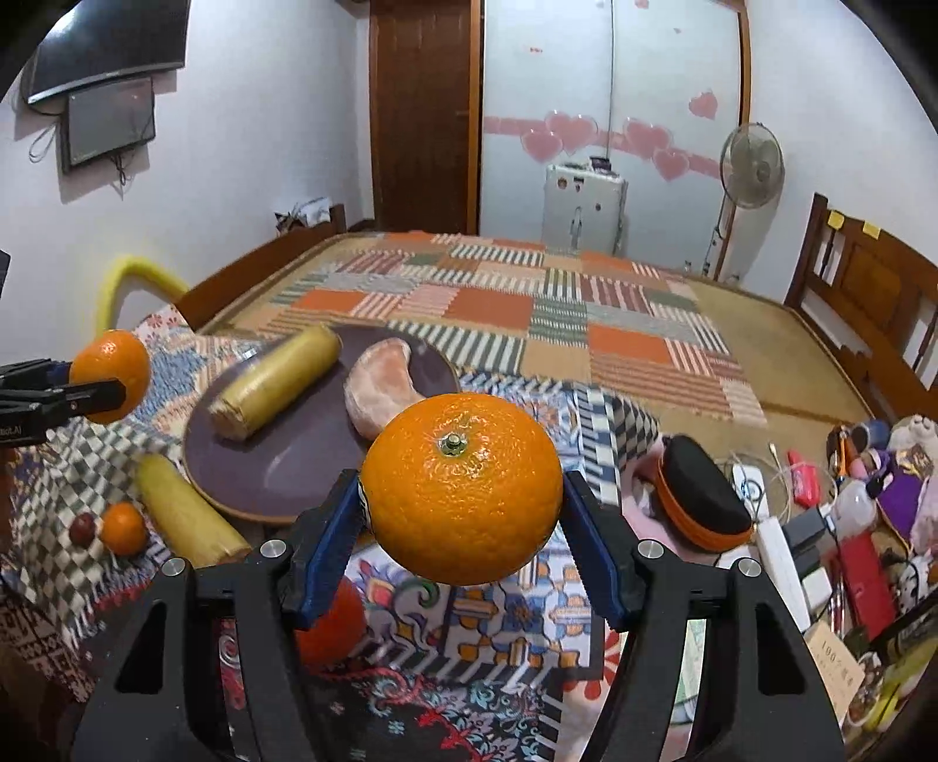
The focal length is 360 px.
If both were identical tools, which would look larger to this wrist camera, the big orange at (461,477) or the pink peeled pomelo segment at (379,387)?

the big orange

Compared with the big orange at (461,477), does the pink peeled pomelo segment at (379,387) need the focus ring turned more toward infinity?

yes

